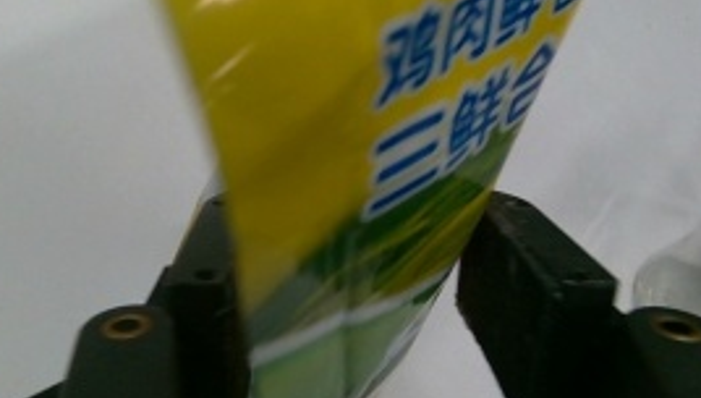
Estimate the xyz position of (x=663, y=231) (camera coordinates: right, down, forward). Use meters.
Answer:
(0.155, 0.017, 0.295)

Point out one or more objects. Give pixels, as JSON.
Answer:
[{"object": "glossy plastic-film pouch", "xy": [380, 174]}]

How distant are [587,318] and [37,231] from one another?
0.18m

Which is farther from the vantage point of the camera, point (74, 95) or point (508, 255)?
point (74, 95)

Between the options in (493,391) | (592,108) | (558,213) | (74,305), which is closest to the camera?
(74,305)

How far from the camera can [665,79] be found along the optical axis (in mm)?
371

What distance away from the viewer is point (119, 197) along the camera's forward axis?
8.03 inches

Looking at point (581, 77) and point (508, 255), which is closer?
point (508, 255)

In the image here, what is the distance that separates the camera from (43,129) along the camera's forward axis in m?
0.21

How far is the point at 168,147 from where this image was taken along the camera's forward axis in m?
0.22

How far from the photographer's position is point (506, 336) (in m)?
0.09

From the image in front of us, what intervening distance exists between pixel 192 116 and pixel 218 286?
6.88 inches

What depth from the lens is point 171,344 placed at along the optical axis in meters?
0.07

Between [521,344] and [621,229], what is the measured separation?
228mm

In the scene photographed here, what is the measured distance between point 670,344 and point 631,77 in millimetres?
332

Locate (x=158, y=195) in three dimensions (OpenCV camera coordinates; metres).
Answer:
(-0.073, -0.001, 0.210)

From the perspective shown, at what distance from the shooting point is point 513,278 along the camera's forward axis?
3.42 inches

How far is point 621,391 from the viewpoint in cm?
7.2
